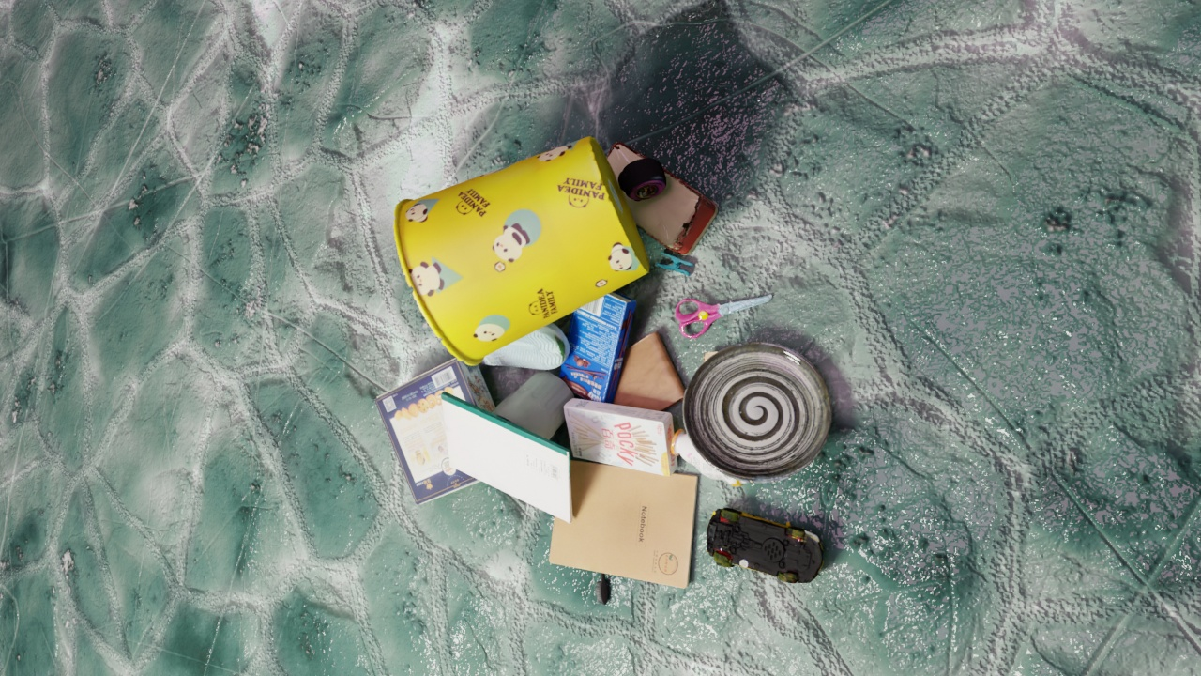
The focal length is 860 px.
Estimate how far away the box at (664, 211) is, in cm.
116.9
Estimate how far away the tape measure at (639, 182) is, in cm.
110.6
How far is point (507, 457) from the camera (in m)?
1.182
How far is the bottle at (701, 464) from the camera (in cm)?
109.3
